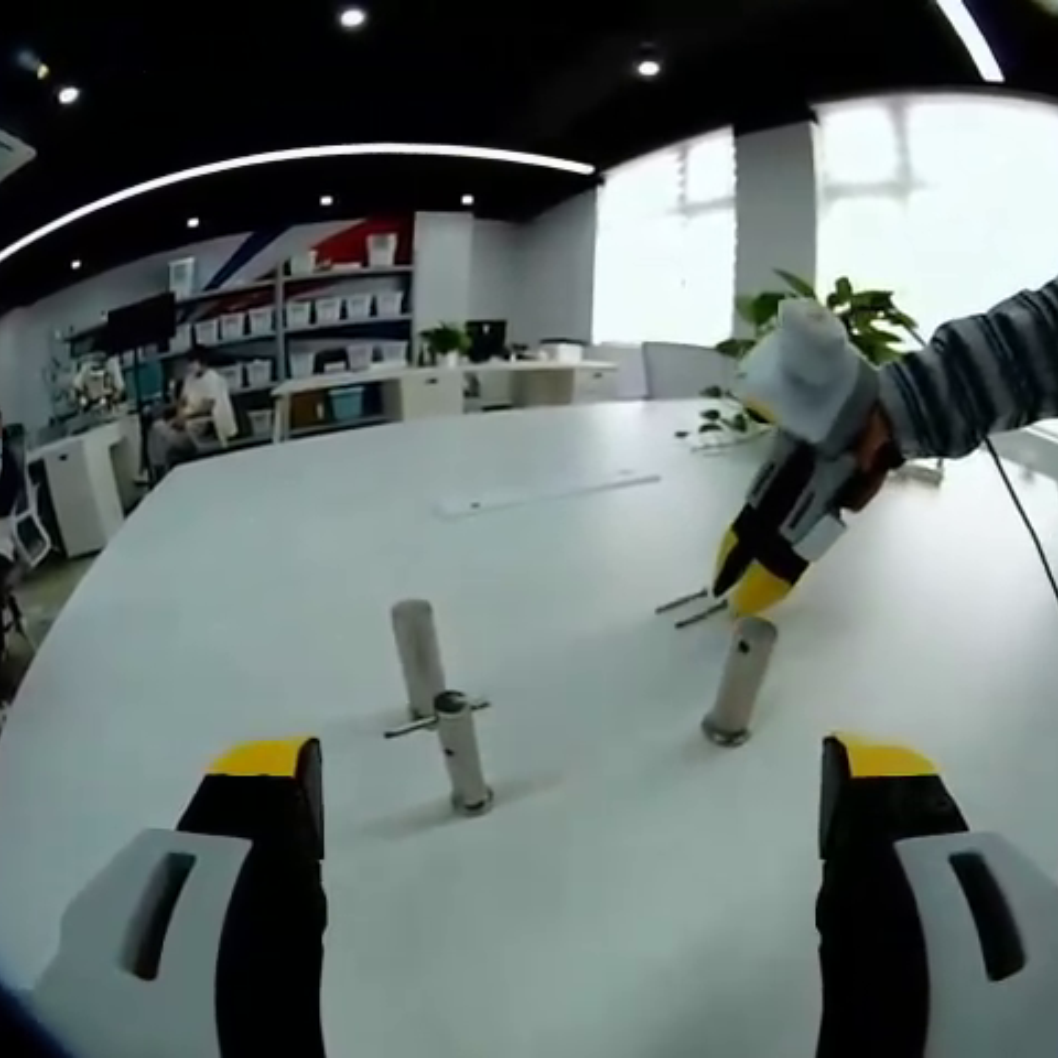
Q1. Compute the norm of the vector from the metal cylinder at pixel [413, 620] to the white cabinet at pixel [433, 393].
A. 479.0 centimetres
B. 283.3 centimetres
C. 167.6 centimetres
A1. B

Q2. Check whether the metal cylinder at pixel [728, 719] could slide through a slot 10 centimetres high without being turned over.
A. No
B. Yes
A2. B

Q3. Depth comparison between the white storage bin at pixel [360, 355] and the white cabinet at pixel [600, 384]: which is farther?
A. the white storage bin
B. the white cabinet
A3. A

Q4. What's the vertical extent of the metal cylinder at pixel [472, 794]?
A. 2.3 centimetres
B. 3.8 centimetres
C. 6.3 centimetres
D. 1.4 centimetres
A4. C

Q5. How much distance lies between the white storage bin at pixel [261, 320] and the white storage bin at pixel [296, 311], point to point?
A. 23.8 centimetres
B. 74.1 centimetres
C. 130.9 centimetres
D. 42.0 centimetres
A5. D

